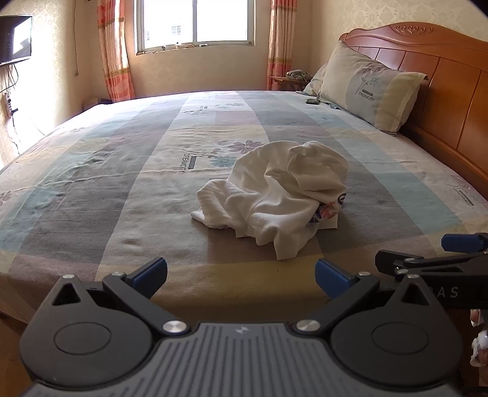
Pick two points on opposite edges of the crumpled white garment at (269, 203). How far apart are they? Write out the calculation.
Actual size ~ 15.3 cm
Endpoints: (253, 238), (298, 143)
Apparent size = sqrt((298 - 253)**2 + (238 - 143)**2) = 105 px
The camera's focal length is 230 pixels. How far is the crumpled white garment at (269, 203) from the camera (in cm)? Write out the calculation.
Depth = focal length * actual size / apparent size = 230 * 15.3 / 105 = 33.5 cm
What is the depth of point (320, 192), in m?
0.32
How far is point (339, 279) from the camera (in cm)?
10.6
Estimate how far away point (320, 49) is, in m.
1.93
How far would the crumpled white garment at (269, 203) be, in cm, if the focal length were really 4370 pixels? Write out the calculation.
Depth = focal length * actual size / apparent size = 4370 * 15.3 / 105 = 636.8 cm
